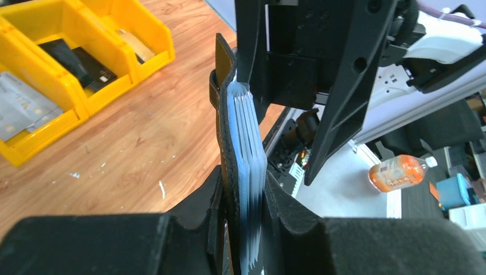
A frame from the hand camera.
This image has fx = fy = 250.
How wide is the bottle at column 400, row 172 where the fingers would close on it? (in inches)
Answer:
Approximately 4.3 in
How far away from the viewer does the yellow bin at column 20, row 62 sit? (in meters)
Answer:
Approximately 0.363 m
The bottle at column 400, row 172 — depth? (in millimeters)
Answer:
Approximately 808 mm
